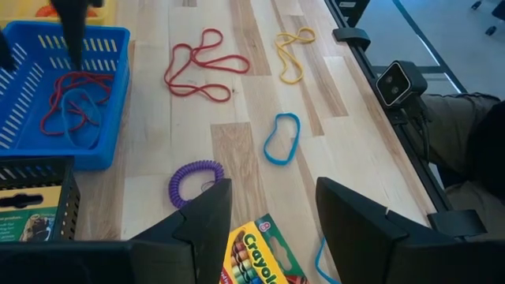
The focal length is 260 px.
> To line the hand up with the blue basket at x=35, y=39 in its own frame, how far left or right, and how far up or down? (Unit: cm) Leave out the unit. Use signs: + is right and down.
[-23.9, -6.8]
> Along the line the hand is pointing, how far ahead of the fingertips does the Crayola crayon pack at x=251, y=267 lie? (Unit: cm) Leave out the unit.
6.8
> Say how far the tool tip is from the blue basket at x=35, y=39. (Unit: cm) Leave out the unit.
31.2
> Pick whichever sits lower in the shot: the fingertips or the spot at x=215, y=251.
the spot at x=215, y=251
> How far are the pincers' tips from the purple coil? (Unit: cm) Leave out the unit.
16.2
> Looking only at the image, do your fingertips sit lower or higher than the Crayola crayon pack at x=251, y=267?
higher
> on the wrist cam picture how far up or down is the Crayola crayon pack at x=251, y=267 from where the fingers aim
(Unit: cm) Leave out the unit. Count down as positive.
11.3
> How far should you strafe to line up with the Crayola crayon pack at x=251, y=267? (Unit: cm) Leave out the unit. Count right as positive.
-1.3
